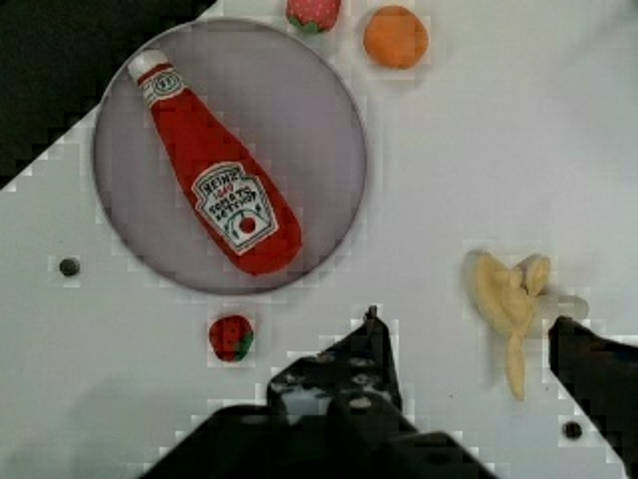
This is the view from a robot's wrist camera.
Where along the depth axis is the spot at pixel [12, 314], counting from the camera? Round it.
The estimated depth of the spot at pixel [12, 314] from the camera is 58 cm.
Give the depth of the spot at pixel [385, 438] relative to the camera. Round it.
The photo places the spot at pixel [385, 438] at a depth of 9 cm.
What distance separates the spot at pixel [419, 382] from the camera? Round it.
The camera sees the spot at pixel [419, 382] at a depth of 58 cm.
